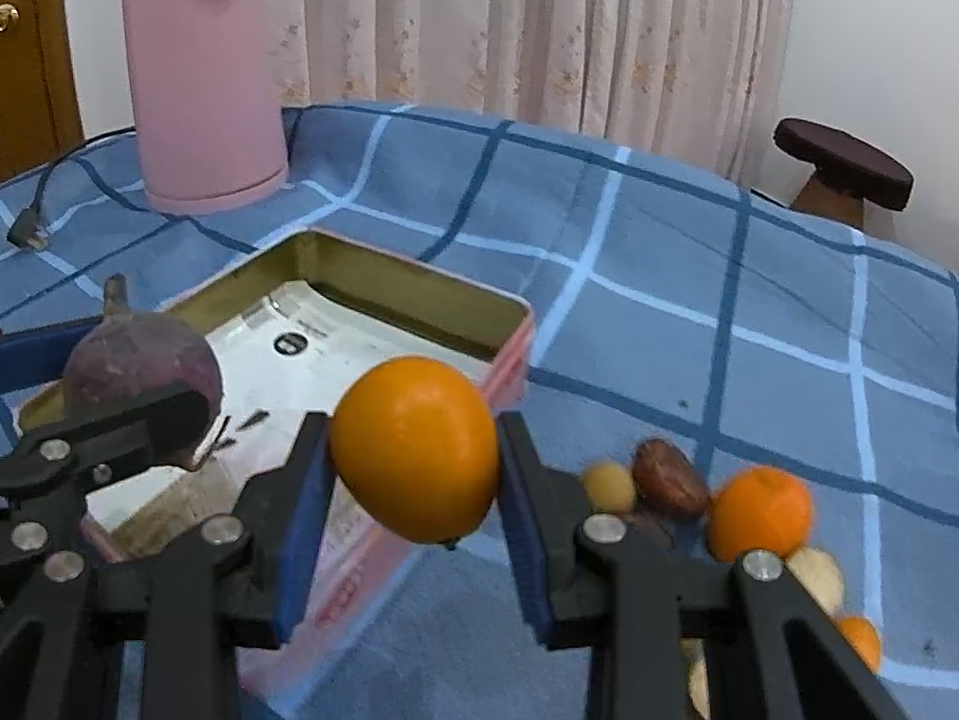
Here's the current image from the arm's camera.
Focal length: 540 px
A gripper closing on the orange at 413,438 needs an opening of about 0.04 m.
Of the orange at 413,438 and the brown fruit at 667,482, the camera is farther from the brown fruit.
